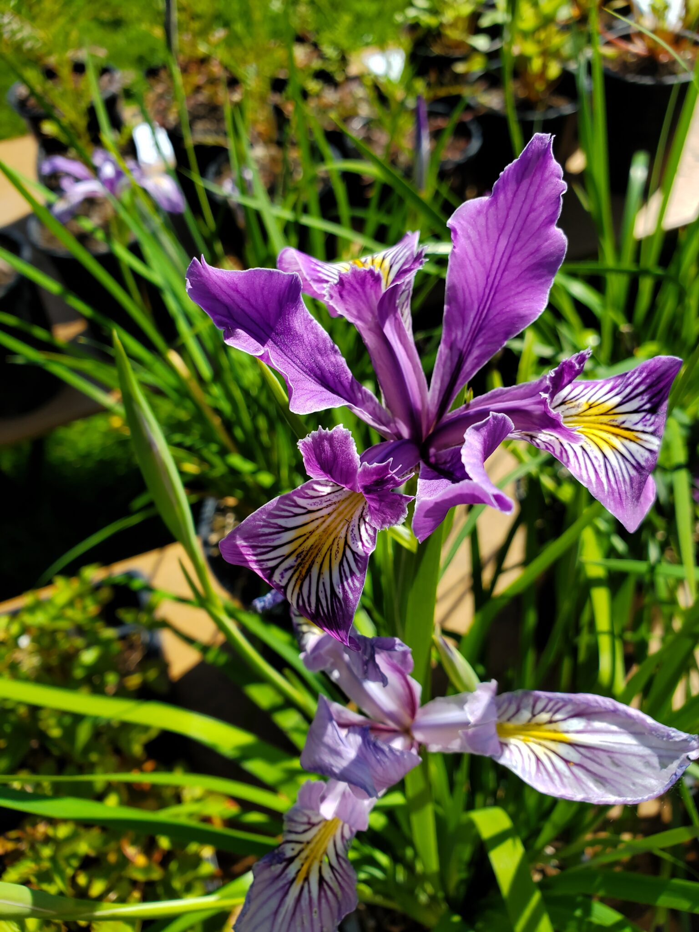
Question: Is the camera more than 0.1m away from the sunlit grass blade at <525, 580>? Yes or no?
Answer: yes

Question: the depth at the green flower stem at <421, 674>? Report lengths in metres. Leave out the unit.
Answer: 0.19

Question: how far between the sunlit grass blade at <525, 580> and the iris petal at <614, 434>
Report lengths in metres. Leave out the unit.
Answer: 0.06

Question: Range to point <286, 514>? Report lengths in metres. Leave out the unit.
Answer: 0.15

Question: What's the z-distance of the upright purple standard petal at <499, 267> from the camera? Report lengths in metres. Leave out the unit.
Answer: 0.16

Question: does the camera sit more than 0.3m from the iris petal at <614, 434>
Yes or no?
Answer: no

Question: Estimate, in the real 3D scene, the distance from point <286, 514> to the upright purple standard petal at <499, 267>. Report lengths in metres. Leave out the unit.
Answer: 0.06

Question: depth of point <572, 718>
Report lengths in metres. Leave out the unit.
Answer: 0.18

